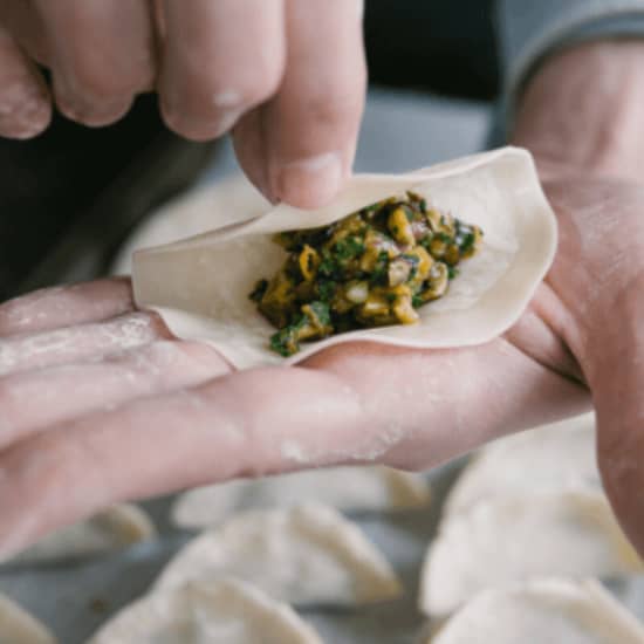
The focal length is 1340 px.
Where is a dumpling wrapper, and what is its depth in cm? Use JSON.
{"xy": [452, 320], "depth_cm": 28.6}
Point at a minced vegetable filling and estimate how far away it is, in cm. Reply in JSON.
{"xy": [363, 269], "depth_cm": 28.4}
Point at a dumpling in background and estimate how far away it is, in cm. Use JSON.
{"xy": [303, 492], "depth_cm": 37.0}
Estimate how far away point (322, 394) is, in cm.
25.7
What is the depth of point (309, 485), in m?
0.371
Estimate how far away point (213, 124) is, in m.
0.230
